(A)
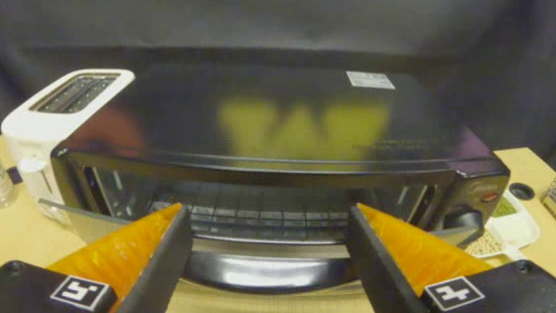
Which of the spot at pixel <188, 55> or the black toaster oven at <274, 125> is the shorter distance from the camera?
black toaster oven at <274, 125>

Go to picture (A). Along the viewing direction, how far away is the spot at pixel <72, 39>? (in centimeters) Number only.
46.7

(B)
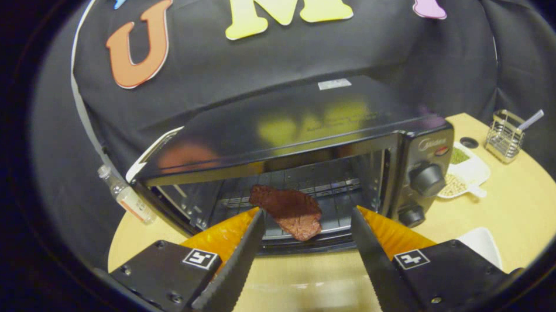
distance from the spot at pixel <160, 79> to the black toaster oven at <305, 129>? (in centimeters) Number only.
54.7

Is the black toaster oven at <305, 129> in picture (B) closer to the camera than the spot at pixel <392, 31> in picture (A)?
Yes.

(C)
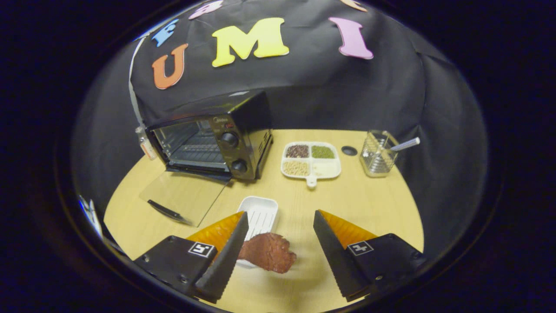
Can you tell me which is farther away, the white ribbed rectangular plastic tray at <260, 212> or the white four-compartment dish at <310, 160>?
white four-compartment dish

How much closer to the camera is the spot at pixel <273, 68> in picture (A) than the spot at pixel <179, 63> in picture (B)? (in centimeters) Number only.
7.1

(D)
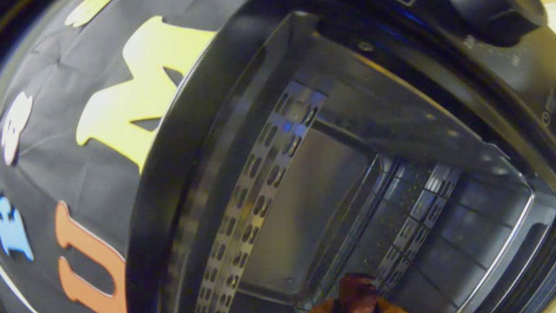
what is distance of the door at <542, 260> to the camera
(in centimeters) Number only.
6.5

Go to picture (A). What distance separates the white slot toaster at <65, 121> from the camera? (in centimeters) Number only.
28.5

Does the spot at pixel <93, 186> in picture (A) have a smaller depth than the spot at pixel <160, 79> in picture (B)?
Yes.

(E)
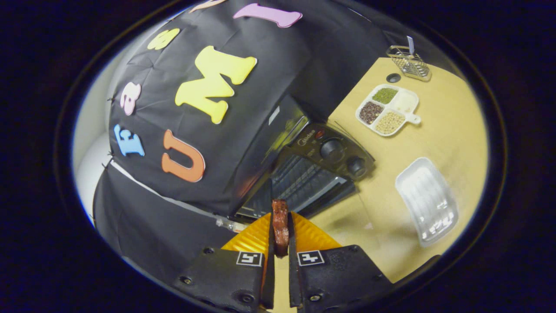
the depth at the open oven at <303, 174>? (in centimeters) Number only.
38.8

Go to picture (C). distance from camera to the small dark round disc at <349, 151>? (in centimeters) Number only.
39.7

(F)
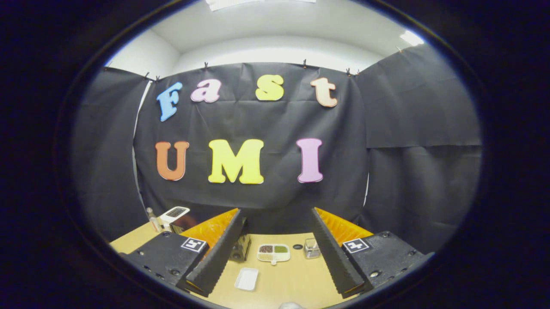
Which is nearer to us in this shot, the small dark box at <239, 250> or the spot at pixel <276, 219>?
small dark box at <239, 250>

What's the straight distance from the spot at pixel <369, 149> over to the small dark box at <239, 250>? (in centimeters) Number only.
104.2

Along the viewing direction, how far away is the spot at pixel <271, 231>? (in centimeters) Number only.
79.5

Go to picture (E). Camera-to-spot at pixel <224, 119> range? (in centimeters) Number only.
54.8

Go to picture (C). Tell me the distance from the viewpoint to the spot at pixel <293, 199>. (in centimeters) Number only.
28.9

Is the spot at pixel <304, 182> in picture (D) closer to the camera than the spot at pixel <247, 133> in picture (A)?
No.

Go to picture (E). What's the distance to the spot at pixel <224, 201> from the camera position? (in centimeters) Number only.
78.9

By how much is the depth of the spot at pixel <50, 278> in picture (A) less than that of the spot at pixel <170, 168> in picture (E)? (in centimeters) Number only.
57.6

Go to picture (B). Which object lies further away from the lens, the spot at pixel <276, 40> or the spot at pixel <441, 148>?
spot at pixel <276, 40>

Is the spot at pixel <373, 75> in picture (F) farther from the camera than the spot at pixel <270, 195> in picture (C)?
Yes.

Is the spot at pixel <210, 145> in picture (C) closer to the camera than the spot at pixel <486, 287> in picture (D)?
No.

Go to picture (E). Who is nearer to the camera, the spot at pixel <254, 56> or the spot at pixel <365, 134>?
spot at pixel <365, 134>

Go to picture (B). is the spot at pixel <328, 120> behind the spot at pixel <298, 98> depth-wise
No.

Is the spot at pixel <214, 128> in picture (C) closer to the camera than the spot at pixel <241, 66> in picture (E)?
Yes.

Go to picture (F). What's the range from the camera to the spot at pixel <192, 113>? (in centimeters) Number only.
79.7

